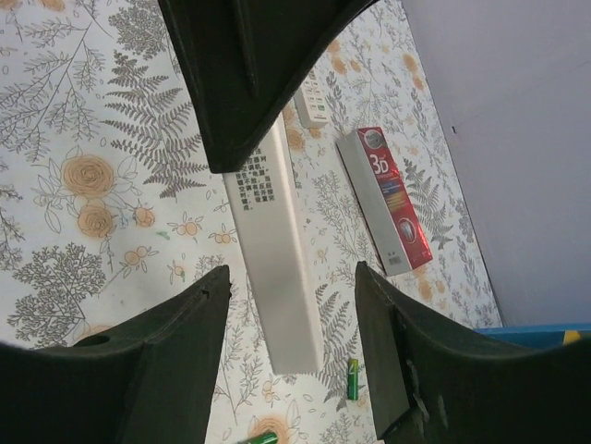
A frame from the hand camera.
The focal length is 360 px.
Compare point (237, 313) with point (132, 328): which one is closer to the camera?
point (132, 328)

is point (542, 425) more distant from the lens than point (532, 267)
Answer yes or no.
no

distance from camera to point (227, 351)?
33.8 cm

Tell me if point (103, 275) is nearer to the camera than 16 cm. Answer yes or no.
no

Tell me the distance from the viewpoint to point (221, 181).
38.3 cm

